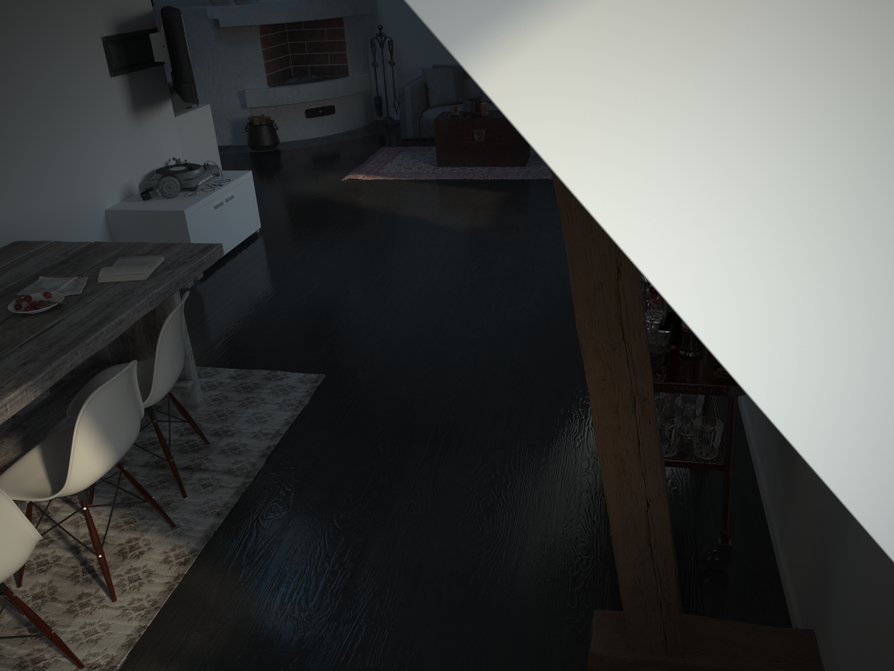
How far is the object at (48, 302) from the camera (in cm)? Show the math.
Edges: (31, 302), (63, 302)
Actual size ≈ 12.3 cm
Apparent size = 63 - 31 = 32 px
Focal length ≈ 770 px
Depth = focal length · actual size / apparent size = 770 · 12.3 / 32 = 296.0 cm
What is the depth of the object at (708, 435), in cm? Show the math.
Edges: (707, 416), (707, 460)
Actual size ≈ 14.5 cm
Apparent size = 460 - 416 = 44 px
Depth = focal length · actual size / apparent size = 770 · 14.5 / 44 = 253.8 cm
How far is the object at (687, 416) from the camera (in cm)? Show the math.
Edges: (689, 394), (689, 437)
Actual size ≈ 15.1 cm
Apparent size = 437 - 394 = 43 px
Depth = focal length · actual size / apparent size = 770 · 15.1 / 43 = 270.4 cm
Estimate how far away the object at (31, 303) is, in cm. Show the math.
Edges: (13, 309), (55, 302)
Actual size ≈ 16.8 cm
Apparent size = √((55 - 13)² + (309 - 302)²) = 43 px
Depth = focal length · actual size / apparent size = 770 · 16.8 / 43 = 300.8 cm
